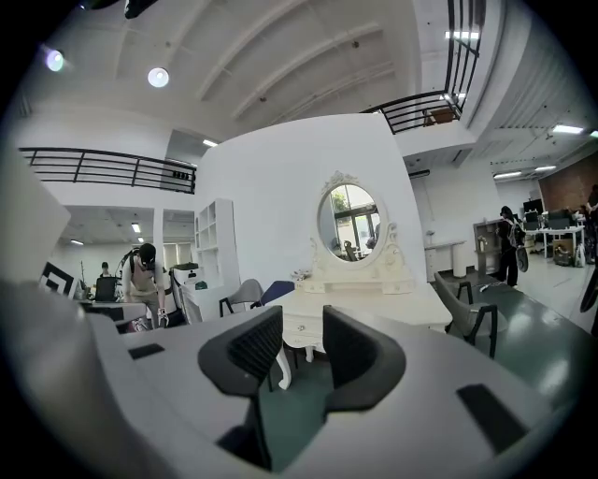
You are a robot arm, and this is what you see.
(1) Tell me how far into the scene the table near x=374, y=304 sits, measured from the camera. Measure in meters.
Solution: Roughly 0.640 meters from the viewpoint.
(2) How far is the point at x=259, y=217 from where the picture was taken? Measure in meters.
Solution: 1.556 meters.
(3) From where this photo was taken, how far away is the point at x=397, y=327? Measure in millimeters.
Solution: Approximately 66 millimeters.
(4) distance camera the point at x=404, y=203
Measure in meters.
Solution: Looks like 0.779 meters.
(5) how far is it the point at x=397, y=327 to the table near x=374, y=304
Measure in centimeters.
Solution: 71.3 centimeters or so.
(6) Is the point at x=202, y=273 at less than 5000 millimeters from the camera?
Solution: yep
